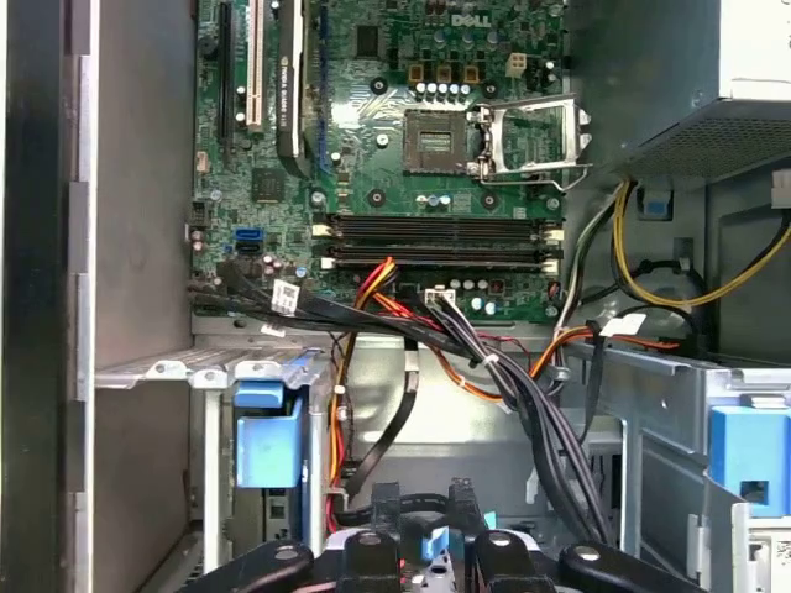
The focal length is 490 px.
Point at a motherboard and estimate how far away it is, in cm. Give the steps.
Pixel: (372, 130)
Edges: (197, 148), (572, 163)
Apparent size = √((572 − 197)² + (163 − 148)²) = 375 px
True size ≈ 24.1 cm
Depth = focal length × true size ÷ apparent size = 490 × 24.1 ÷ 375 = 31.5 cm
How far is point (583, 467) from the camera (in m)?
0.237
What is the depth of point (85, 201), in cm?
16.9
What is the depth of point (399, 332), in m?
0.264
